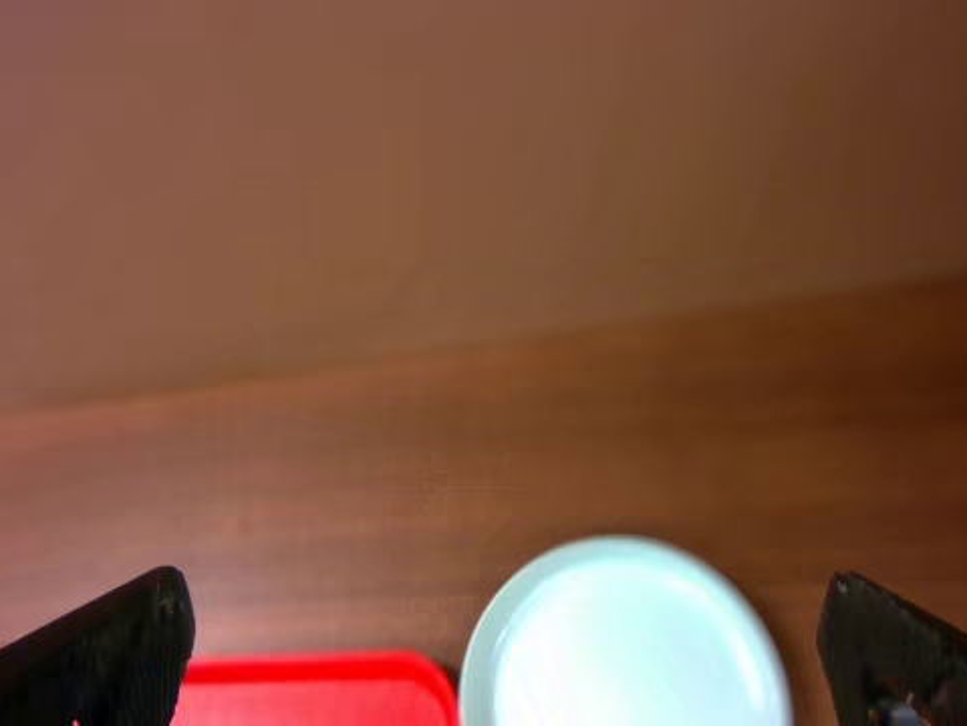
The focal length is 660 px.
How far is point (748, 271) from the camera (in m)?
0.553
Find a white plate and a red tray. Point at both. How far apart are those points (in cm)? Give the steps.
White plate: pixel (621, 642), depth ≈ 41.3 cm
Red tray: pixel (365, 688), depth ≈ 43.2 cm
Gap across the image ≈ 17.1 cm
Depth gap = 43.2 − 41.3 = 1.9 cm
Total distance = √(gap across the image² + depth gap²) = √(17.1² + 1.9²) = 17.2 cm
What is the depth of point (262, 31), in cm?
39.7
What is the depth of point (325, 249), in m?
0.532
